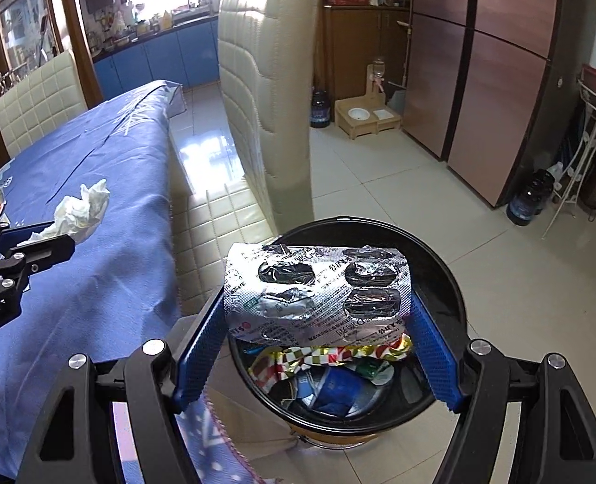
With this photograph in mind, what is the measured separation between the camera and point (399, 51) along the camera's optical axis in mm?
1492

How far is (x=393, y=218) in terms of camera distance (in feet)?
3.977

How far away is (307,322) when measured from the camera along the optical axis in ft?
0.340

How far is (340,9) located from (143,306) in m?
1.736

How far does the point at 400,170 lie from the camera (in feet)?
4.657

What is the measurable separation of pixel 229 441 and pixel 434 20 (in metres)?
1.613

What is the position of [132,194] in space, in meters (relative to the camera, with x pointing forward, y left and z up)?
(0.273, 0.182, 0.048)

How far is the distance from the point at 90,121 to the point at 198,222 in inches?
14.45

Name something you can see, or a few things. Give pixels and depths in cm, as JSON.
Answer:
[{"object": "foil blister pack", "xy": [317, 289], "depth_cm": 10.5}, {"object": "bin", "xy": [451, 294], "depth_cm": 24.4}]

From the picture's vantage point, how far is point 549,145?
0.958 meters

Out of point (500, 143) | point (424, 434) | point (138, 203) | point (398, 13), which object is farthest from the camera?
point (398, 13)

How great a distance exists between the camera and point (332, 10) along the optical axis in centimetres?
121.0

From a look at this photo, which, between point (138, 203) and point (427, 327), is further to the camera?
point (138, 203)

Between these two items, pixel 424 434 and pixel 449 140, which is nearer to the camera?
pixel 424 434

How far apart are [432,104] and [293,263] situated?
5.170ft

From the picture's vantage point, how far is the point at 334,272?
10.8cm

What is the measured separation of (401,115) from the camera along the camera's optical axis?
5.419 feet

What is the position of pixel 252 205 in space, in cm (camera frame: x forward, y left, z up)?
(69.3, 11.2, 8.8)
